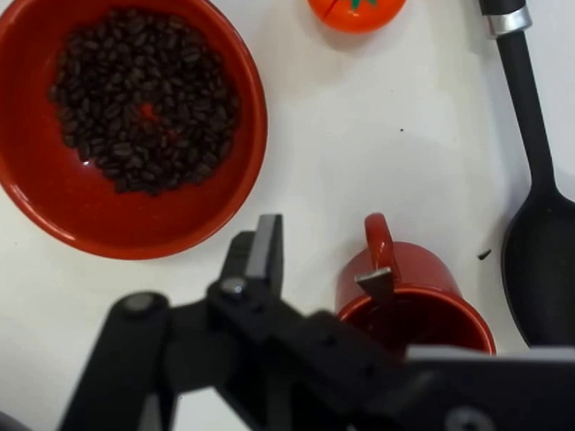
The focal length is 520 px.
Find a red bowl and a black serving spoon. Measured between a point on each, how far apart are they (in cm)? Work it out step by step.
Red bowl: at (130, 226), depth ≈ 32.2 cm
Black serving spoon: at (555, 319), depth ≈ 31.2 cm
Offset in the image plane ≈ 26.3 cm
Depth offset = 32.2 - 31.2 = 1.0 cm
Total distance = √(offset in the image plane² + depth offset²) = √(26.3² + 1.0²) = 26.3 cm
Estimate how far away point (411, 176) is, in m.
0.34
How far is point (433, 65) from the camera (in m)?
0.32
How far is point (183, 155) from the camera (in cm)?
33.3
